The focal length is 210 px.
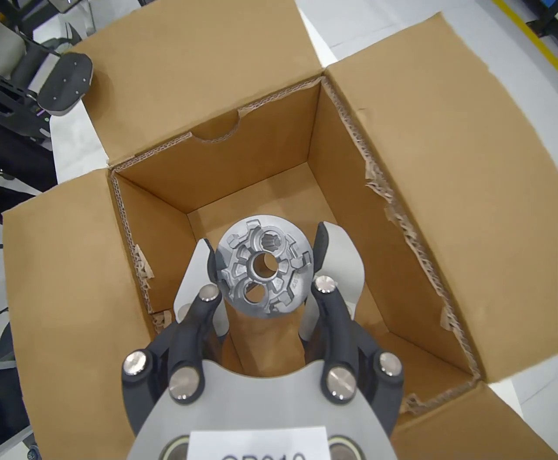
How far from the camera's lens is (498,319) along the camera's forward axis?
14.5cm

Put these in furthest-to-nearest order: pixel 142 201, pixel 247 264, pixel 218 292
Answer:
1. pixel 142 201
2. pixel 247 264
3. pixel 218 292

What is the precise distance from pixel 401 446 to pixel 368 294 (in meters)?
0.190

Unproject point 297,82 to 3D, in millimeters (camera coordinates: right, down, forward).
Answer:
(23, -149, 195)

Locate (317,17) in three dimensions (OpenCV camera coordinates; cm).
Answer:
(27.3, -133.8, 116.7)

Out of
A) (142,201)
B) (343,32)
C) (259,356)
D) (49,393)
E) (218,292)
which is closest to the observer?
(218,292)

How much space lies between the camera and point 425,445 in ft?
0.424

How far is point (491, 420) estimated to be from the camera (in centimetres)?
12.6

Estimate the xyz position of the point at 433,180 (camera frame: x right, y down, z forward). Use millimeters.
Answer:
(129, -45, 164)

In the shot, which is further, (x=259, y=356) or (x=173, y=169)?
(x=259, y=356)

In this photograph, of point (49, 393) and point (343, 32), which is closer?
point (49, 393)

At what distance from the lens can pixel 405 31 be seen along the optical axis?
0.182m

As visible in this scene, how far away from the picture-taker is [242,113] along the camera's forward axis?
201 millimetres

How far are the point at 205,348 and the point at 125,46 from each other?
10.82 inches

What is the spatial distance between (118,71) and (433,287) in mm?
340

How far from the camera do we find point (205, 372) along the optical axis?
63 millimetres

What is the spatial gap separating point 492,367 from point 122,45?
41.7 centimetres

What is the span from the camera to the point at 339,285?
0.092m

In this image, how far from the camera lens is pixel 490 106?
16.0 centimetres

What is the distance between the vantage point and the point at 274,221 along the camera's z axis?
0.121 metres

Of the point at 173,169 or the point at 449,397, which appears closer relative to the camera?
the point at 449,397

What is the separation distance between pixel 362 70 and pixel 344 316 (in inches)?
8.76

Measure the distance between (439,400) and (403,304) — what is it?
89 mm
